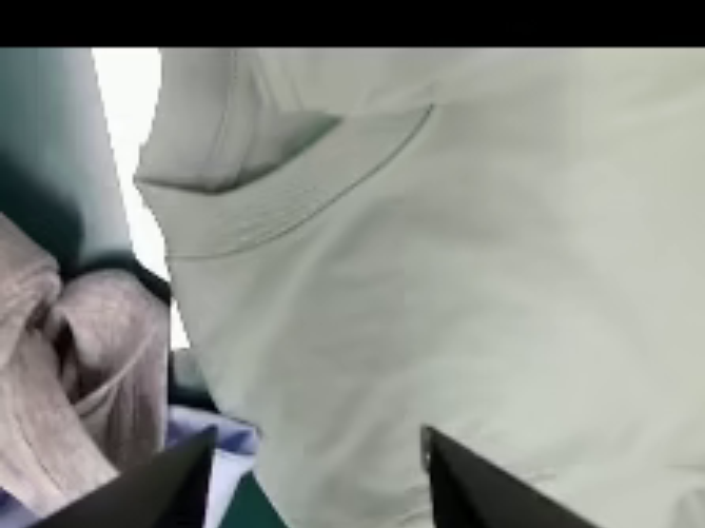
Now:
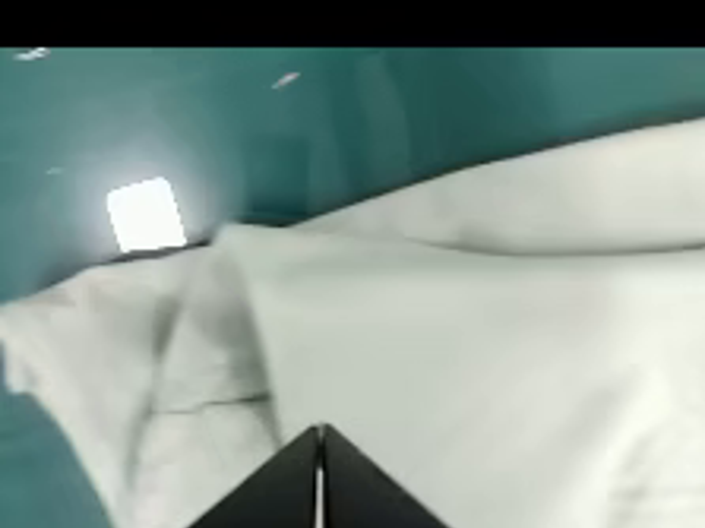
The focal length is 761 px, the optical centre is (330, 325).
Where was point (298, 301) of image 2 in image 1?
out of view
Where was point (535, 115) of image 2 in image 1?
out of view
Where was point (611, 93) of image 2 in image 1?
out of view
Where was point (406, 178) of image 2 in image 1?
out of view
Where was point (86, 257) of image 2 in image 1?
out of view
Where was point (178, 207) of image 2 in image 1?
out of view
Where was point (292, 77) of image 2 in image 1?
out of view
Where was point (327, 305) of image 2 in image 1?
out of view
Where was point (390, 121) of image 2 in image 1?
out of view
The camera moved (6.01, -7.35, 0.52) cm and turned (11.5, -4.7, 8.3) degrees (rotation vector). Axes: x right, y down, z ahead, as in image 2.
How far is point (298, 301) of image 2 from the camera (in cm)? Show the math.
Match in image 1: out of view, so can't triangulate
Depth by eye ~ 24.5 cm
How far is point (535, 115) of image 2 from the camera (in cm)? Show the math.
Match in image 1: out of view, so can't triangulate
Depth by eye ~ 24.8 cm
